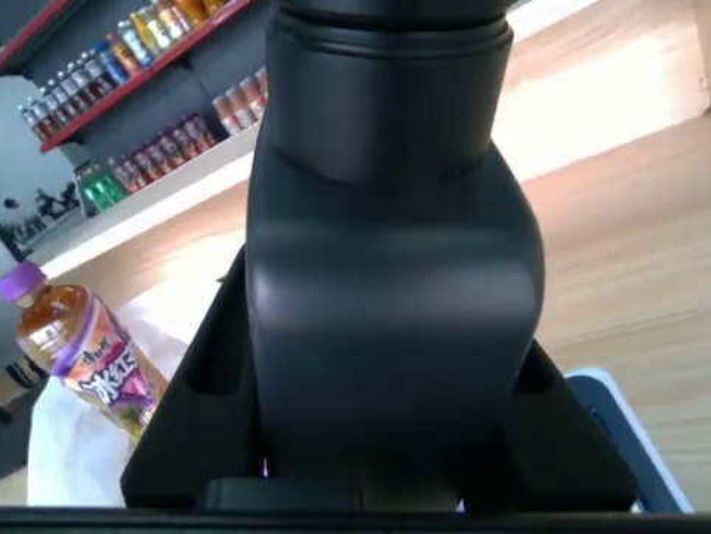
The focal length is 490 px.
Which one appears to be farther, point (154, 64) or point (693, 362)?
point (154, 64)

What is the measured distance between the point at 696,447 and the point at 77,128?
205.5cm

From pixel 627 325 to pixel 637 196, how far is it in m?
0.127

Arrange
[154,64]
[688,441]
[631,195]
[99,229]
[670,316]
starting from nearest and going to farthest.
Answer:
[688,441] < [670,316] < [631,195] < [99,229] < [154,64]

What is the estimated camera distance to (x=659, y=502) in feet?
0.548

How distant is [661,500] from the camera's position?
0.546 feet

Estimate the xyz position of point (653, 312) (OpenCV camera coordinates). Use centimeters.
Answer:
(17.2, 2.6, 29.2)

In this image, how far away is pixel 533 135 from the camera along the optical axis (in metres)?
0.435

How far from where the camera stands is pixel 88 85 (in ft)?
5.546

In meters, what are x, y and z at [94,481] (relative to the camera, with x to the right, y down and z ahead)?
(-0.207, 0.170, 0.364)

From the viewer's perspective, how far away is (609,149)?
43.1cm

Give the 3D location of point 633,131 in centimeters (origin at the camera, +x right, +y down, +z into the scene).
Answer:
(23.1, -11.4, 41.9)

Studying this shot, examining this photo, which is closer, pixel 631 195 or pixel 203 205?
pixel 631 195

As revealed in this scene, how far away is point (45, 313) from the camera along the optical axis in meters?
0.308

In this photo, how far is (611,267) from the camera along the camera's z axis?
333 millimetres

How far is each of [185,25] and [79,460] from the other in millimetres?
1605

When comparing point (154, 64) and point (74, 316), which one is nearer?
point (74, 316)

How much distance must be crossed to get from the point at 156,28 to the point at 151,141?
1.246 feet

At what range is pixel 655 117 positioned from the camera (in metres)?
0.410

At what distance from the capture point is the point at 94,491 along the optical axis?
1.173ft

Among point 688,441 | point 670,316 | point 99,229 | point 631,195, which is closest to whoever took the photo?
point 688,441

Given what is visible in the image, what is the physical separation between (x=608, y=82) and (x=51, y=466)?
52.6 centimetres

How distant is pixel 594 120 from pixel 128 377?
0.426 meters
